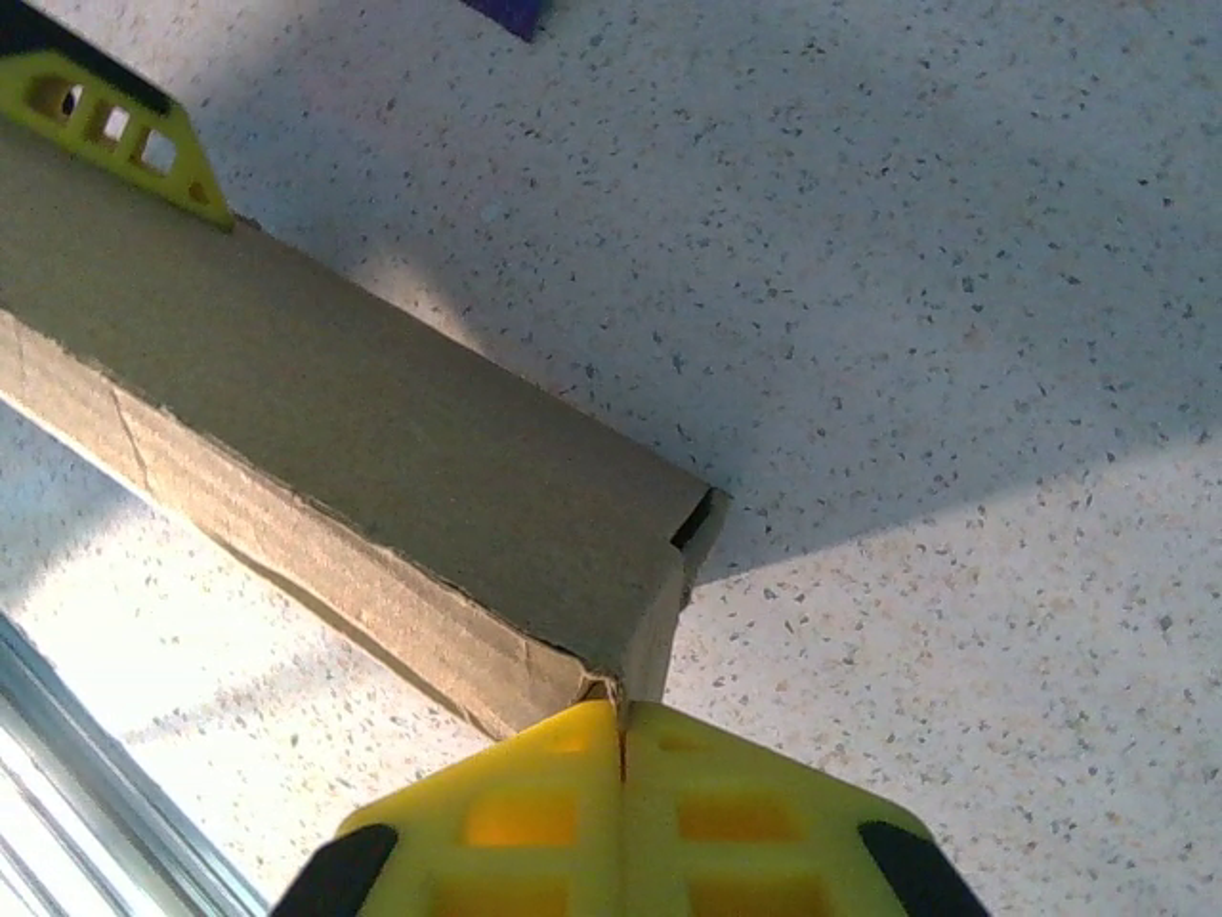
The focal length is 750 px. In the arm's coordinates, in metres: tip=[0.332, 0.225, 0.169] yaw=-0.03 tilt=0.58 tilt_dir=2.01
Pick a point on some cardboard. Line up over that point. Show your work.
Cardboard: at (503, 545)
Where the gripper would land: (762, 596)
Offset right in the picture ≈ -0.027 m
Offset up in the picture ≈ 0.024 m
Picture right, in the arm's axes = (cos(yaw), sin(yaw)) = (cos(-0.03), sin(-0.03)) = (1.000, -0.030)
Picture up, in the arm's axes = (-sin(yaw), cos(yaw)) = (0.030, 1.000)
Move = offset right × picture right + offset up × picture up = -0.027 × (1.000, -0.030) + 0.024 × (0.030, 1.000) = (-0.026, 0.025) m
Goal = tip + move = (0.332, 0.225) + (-0.026, 0.025) = (0.306, 0.250) m
Length of the move = √((-0.026)² + 0.025²) = 0.036 m
Lined up before moving (within 0.02 m)? 0.036 ≥ 0.02, so no
